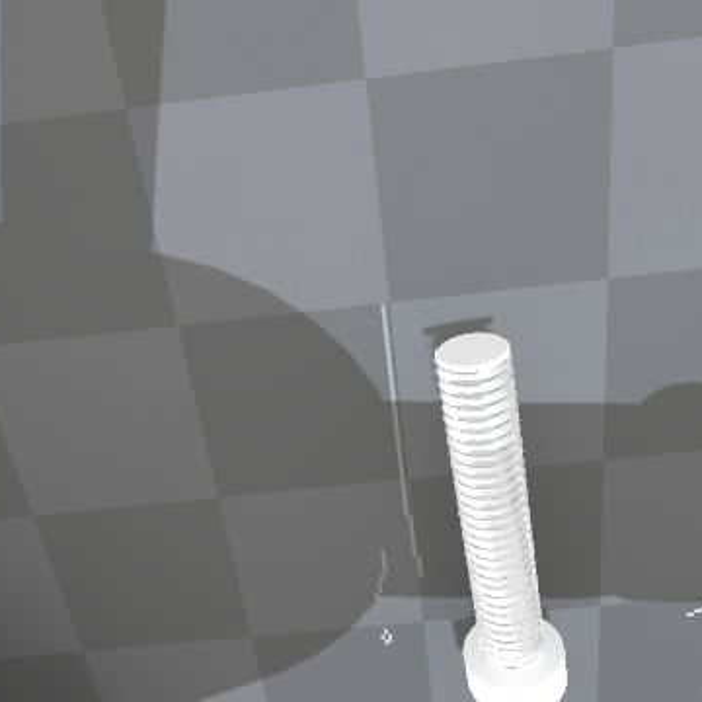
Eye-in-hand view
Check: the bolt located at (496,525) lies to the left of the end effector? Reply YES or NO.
NO
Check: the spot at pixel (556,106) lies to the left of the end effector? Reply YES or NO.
NO
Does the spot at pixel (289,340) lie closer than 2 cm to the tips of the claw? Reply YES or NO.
NO
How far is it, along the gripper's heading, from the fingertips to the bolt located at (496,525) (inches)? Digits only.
0.6
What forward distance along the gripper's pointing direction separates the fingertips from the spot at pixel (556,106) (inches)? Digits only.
1.1
